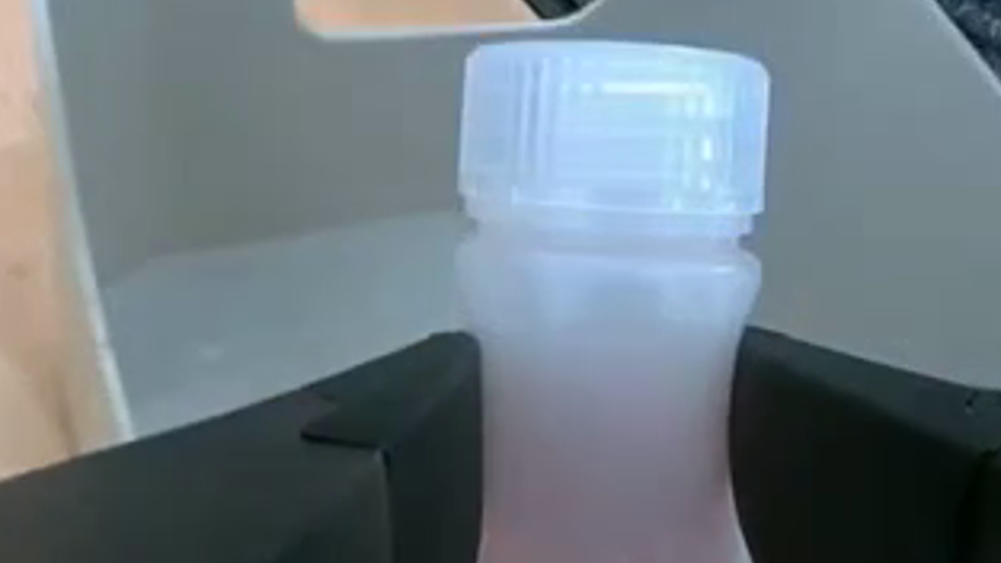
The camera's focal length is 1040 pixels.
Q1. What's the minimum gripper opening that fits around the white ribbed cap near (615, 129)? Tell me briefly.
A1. The span of the white ribbed cap near (615, 129) from edge to edge is 1.6cm.

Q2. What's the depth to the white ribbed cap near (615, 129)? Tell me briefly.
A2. The white ribbed cap near (615, 129) has a depth from the camera of 9.2cm.

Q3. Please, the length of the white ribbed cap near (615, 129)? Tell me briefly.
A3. The actual length of the white ribbed cap near (615, 129) is close to 2.8cm.

